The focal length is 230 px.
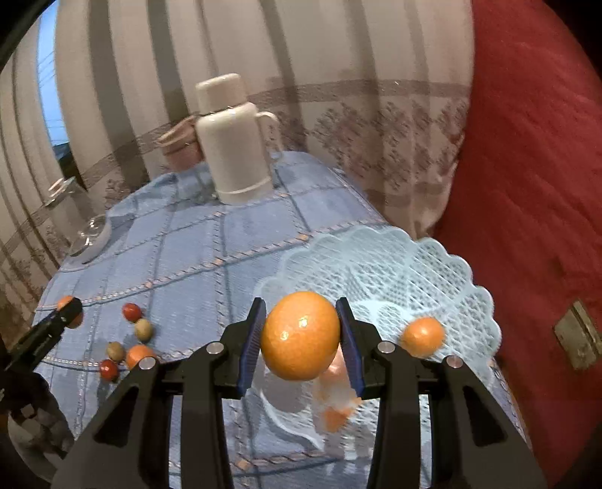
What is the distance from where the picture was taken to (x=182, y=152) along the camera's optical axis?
0.369 metres

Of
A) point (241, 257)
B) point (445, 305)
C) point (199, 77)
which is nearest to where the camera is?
point (445, 305)

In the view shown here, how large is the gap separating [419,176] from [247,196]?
0.675 m

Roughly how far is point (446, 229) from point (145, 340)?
1141 millimetres

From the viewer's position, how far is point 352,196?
1.315ft

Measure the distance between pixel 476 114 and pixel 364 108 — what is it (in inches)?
20.63

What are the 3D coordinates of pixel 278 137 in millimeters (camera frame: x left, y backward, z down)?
(36, -389, -198)

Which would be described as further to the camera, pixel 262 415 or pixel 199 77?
pixel 199 77

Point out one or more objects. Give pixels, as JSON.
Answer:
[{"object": "red cushion", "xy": [527, 188]}, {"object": "white lace fruit basket", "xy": [414, 271]}]

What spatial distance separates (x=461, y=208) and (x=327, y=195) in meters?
0.781

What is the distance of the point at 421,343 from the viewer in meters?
0.163

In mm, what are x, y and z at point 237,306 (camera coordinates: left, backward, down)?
(71, -257, 69)

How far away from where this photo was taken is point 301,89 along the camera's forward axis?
514mm

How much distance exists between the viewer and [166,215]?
449 millimetres

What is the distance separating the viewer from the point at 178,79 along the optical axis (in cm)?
40.3

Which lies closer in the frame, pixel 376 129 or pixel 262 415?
pixel 262 415

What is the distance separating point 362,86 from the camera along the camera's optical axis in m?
0.551

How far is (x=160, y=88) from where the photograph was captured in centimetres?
42.3
